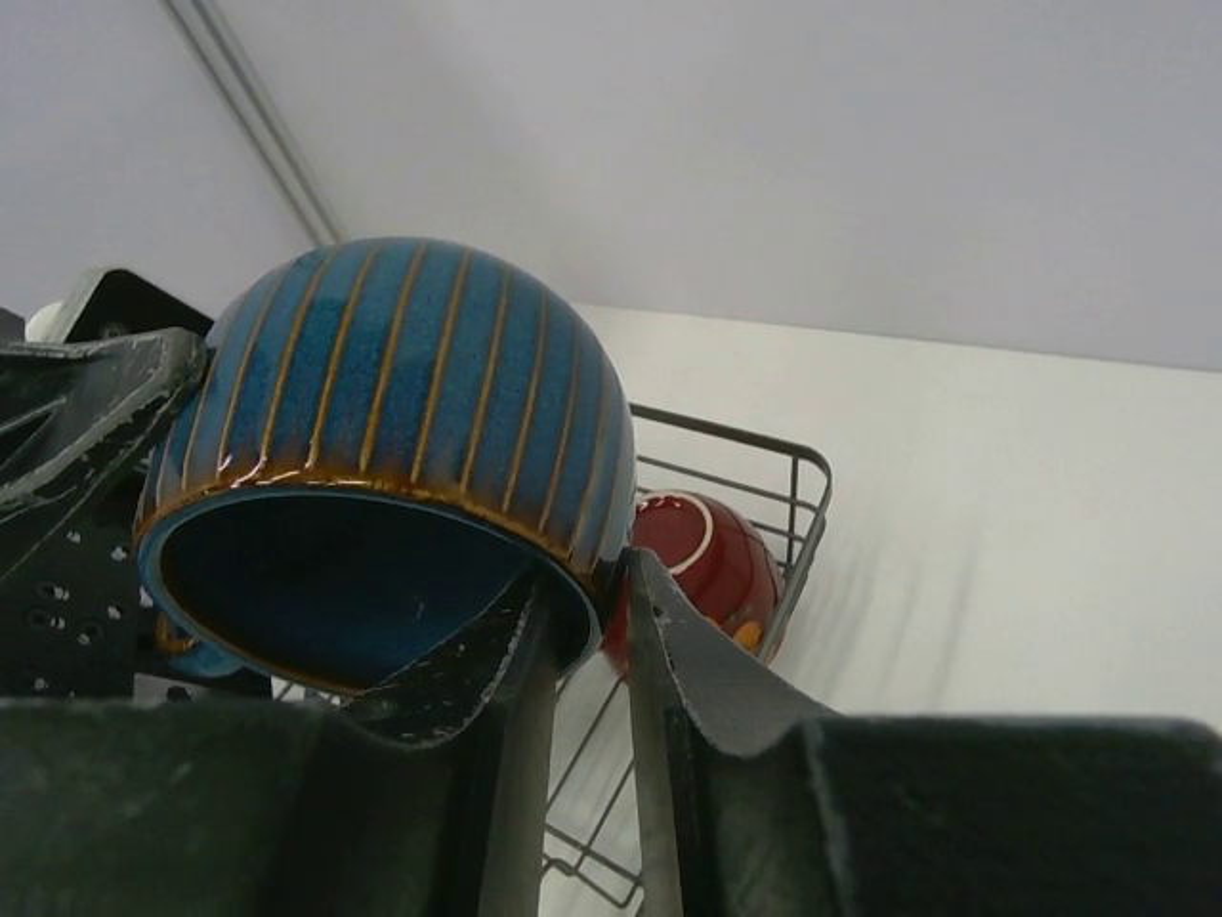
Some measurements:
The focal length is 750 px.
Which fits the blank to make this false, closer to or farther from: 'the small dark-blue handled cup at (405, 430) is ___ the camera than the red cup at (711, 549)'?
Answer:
Farther from
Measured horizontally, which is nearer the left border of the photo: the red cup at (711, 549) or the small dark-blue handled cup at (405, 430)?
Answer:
The small dark-blue handled cup
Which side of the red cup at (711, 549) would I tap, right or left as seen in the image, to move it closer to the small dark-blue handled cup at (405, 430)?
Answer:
Right
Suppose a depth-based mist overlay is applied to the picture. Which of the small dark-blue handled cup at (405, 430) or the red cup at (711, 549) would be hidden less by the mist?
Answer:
The small dark-blue handled cup
